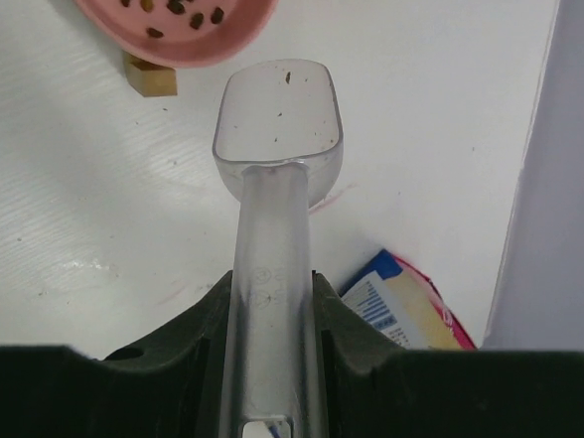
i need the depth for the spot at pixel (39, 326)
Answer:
about 0.31 m
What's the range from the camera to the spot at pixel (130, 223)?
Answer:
about 0.31 m
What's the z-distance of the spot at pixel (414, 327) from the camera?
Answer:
about 0.41 m
